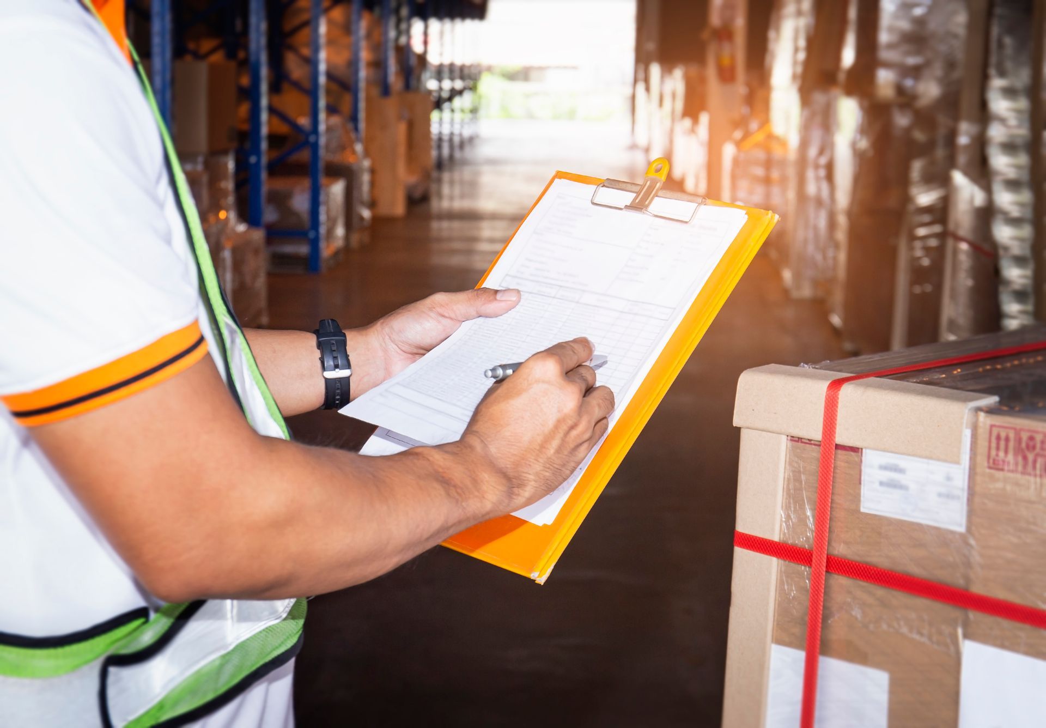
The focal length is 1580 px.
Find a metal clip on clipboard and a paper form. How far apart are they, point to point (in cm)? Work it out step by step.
Metal clip on clipboard: at (649, 195), depth: about 117.5 cm
Paper form: at (554, 308), depth: about 116.2 cm
Difference in the image plane: about 10.9 cm
Depth difference = 117.5 - 116.2 = 1.3 cm
Total distance = sqrt(difference in the image plane^2 + depth difference^2) = sqrt(10.9^2 + 1.3^2) = 11.0 cm
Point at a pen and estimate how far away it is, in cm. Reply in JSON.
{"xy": [514, 366], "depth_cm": 108.6}
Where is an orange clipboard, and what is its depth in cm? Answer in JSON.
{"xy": [722, 281], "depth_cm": 109.7}
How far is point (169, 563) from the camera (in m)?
0.88
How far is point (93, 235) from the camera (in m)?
0.83
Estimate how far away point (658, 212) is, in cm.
116.7
